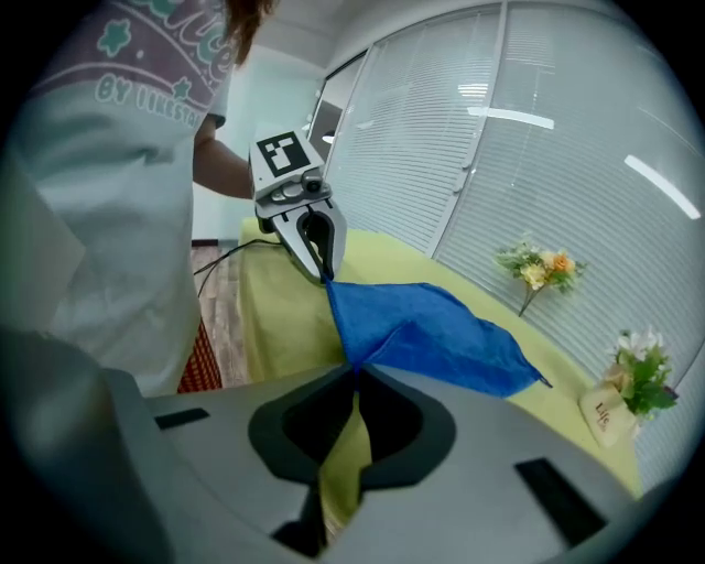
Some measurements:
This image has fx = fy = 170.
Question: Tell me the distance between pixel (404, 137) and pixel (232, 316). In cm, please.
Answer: approx. 154.9 centimetres

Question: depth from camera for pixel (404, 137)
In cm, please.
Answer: approx. 65.2 centimetres

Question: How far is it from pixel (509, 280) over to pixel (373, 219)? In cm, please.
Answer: approx. 67.8 centimetres

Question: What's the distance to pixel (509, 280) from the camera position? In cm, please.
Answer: approx. 41.7 centimetres

